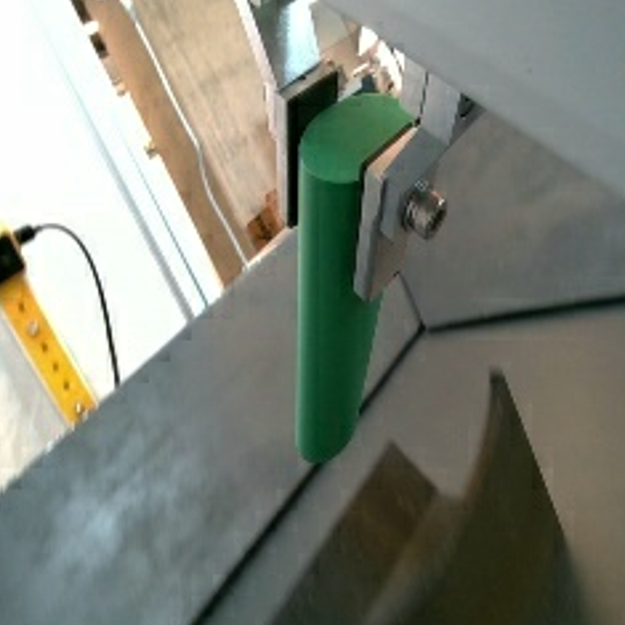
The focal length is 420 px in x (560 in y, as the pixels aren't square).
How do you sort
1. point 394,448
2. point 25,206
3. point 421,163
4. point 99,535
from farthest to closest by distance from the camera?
point 25,206
point 99,535
point 394,448
point 421,163

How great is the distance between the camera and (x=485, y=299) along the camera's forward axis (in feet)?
1.352

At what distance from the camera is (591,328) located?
311 millimetres

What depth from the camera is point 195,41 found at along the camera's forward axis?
3066 millimetres

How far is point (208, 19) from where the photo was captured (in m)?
3.158

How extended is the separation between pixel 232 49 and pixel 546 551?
11.552 ft

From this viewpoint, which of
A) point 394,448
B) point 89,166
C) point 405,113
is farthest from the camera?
point 89,166

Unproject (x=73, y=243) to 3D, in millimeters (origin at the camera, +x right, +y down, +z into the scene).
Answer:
(-299, -65, 517)

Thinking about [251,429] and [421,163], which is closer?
[421,163]

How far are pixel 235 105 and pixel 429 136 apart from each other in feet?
10.966

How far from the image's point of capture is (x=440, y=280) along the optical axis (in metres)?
0.472

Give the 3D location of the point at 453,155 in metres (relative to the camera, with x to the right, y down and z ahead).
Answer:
(0.163, -0.136, 0.484)

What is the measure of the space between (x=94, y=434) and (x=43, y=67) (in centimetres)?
36.1

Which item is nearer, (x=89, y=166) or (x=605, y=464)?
(x=605, y=464)

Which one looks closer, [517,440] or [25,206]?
[517,440]

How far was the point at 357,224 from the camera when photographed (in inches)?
4.89

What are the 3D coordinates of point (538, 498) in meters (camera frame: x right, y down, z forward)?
(0.111, 0.069, 0.202)

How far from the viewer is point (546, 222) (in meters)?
0.367

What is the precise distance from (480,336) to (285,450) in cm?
20.5

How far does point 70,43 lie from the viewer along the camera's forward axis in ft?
1.733

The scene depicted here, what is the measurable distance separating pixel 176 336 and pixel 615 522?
41.5cm

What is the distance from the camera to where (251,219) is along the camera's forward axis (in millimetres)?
3070

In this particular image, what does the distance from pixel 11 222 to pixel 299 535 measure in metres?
0.432
